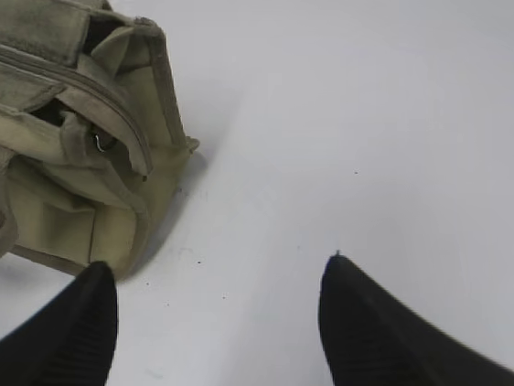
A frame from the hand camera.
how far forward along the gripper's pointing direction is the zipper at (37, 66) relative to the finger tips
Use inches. approx. 6.8 inches
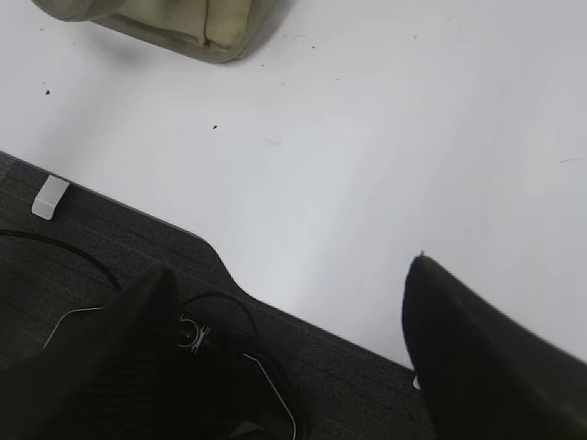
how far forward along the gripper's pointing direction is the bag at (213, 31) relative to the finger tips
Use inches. approx. 10.7 inches
